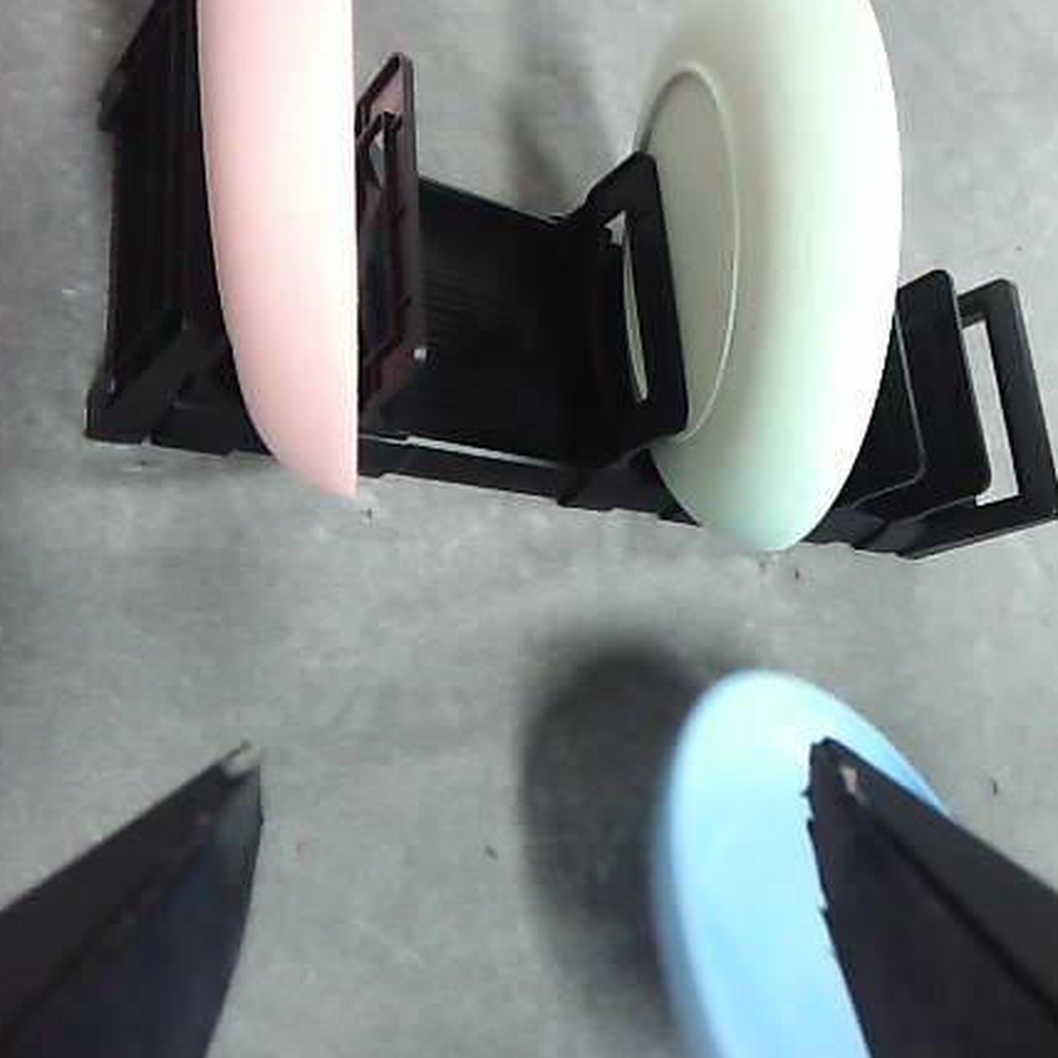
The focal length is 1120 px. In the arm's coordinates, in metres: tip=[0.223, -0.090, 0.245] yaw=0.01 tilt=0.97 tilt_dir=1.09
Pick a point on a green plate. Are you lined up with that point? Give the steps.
Green plate: pixel (779, 221)
Where the gripper would land if it went straight down: (44, 949)
Offset right in the picture ≈ 0.118 m
Offset up in the picture ≈ 0.176 m
Picture right, in the arm's axes = (cos(yaw), sin(yaw)) = (cos(0.01), sin(0.01)) = (1.000, 0.010)
Picture up, in the arm's axes = (-sin(yaw), cos(yaw)) = (-0.010, 1.000)
Move = offset right * picture right + offset up * picture up = 0.118 * (1.000, 0.010) + 0.176 * (-0.010, 1.000) = (0.116, 0.177) m
Goal = tip + move = (0.223, -0.090) + (0.116, 0.177) = (0.339, 0.087) m
Length of the move = sqrt(0.116^2 + 0.177^2) = 0.212 m
Lined up (within 0.02 m)? 0.212 >= 0.02, so no
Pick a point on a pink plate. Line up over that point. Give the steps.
Pink plate: pixel (283, 187)
Where the gripper would land if it went straight down: (44, 949)
Offset right in the picture ≈ -0.016 m (as if seen from straight overhead; perspective puts the point's pixel right of the landing spot)
Offset up in the picture ≈ 0.124 m
Picture right, in the arm's axes = (cos(yaw), sin(yaw)) = (cos(0.01), sin(0.01)) = (1.000, 0.010)
Picture up, in the arm's axes = (-sin(yaw), cos(yaw)) = (-0.010, 1.000)
Move = offset right * picture right + offset up * picture up = -0.016 * (1.000, 0.010) + 0.124 * (-0.010, 1.000) = (-0.017, 0.124) m
Goal = tip + move = (0.223, -0.090) + (-0.017, 0.124) = (0.206, 0.034) m
Length of the move = sqrt((-0.017)^2 + 0.124^2) = 0.125 m
Lined up before moving (within 0.02 m)? 0.125 >= 0.02, so no
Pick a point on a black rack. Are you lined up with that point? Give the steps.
Black rack: pixel (519, 333)
Where the gripper would land if it went straight down: (44, 949)
Offset right in the picture ≈ 0.128 m
Offset up in the picture ≈ 0.228 m
Picture right, in the arm's axes = (cos(yaw), sin(yaw)) = (cos(0.01), sin(0.01)) = (1.000, 0.010)
Picture up, in the arm's axes = (-sin(yaw), cos(yaw)) = (-0.010, 1.000)
Move = offset right * picture right + offset up * picture up = 0.128 * (1.000, 0.010) + 0.228 * (-0.010, 1.000) = (0.126, 0.229) m
Goal = tip + move = (0.223, -0.090) + (0.126, 0.229) = (0.349, 0.139) m
Length of the move = sqrt(0.126^2 + 0.229^2) = 0.261 m
Lined up (within 0.02 m)? 0.261 >= 0.02, so no
